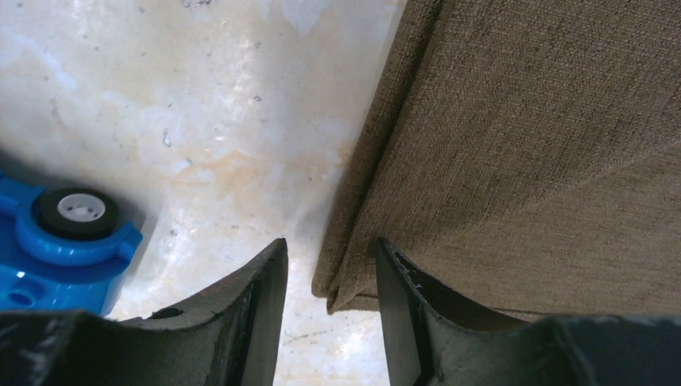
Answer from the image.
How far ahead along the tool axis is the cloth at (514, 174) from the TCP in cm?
1.4cm
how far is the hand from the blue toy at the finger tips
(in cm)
9.7cm
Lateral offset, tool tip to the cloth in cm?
Right by 7.3cm
